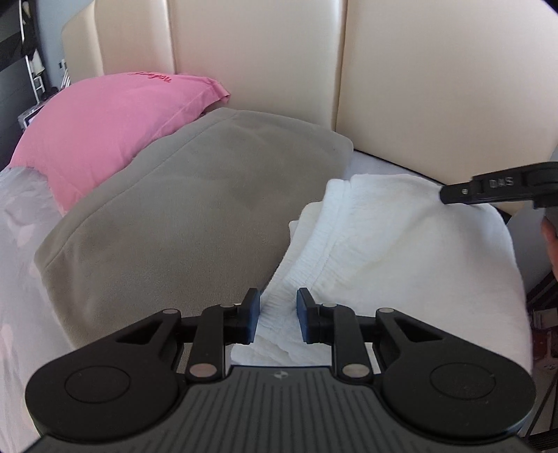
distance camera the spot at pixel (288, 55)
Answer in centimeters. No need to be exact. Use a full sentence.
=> The distance between the lens and the spot at pixel (288, 55) is 41 cm.
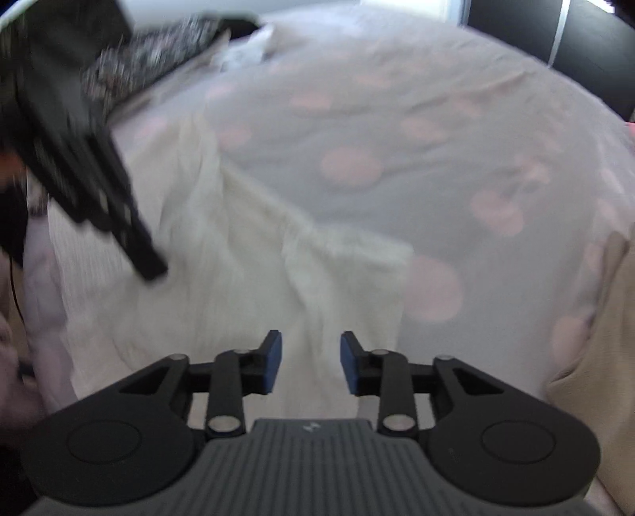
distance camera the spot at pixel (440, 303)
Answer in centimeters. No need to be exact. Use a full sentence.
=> The distance between the lens and the spot at pixel (440, 303) is 25 cm.
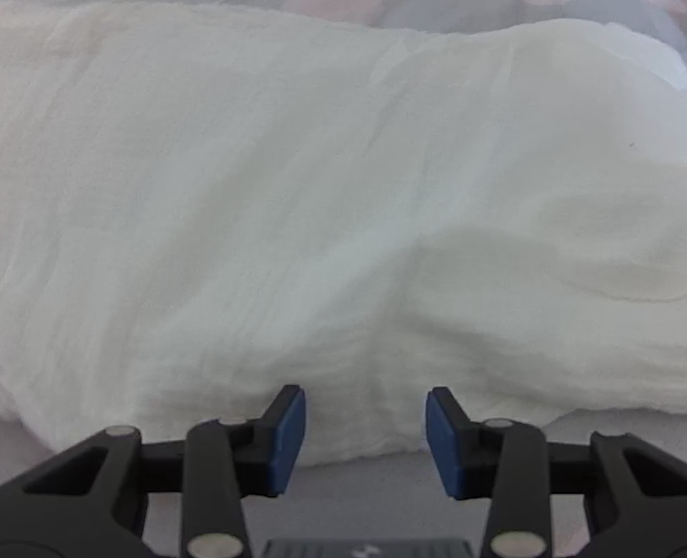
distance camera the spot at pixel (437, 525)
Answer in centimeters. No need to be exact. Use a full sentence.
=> The distance between the lens and the spot at pixel (437, 525) is 17 cm.
